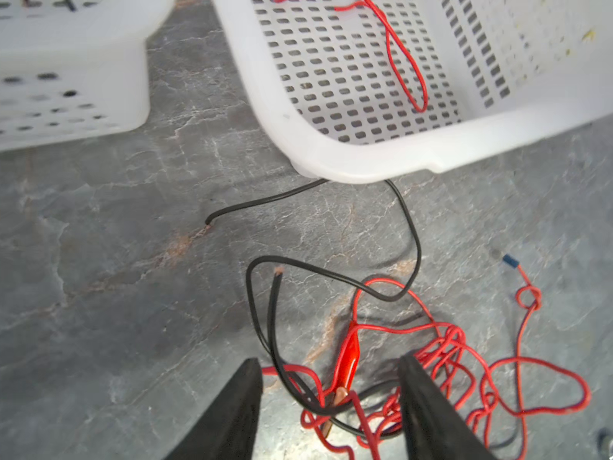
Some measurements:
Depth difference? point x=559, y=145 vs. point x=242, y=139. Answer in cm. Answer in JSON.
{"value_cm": 7.8}

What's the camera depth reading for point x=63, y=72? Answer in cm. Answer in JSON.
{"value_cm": 10.1}

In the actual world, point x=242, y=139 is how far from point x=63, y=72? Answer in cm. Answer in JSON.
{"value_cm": 10.3}

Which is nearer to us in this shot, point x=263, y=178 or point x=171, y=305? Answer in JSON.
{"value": "point x=171, y=305"}

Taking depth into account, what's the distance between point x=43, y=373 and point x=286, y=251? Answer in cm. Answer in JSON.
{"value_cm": 14.2}

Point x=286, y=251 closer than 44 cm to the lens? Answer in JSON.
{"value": true}

